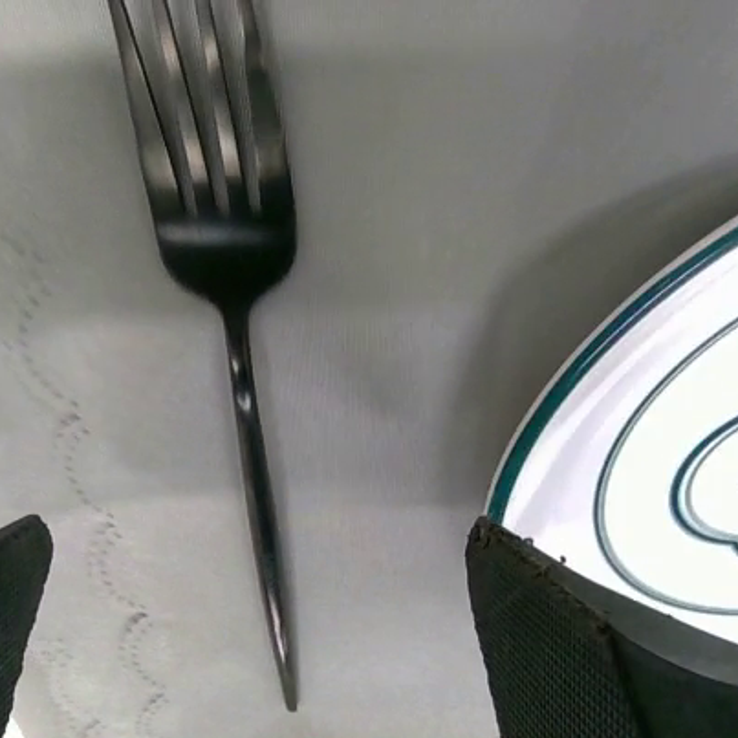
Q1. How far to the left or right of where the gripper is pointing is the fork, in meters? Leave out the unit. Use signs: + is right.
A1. -0.006

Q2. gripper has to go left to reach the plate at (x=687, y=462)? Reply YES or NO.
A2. NO.

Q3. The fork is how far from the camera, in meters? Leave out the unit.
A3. 0.123

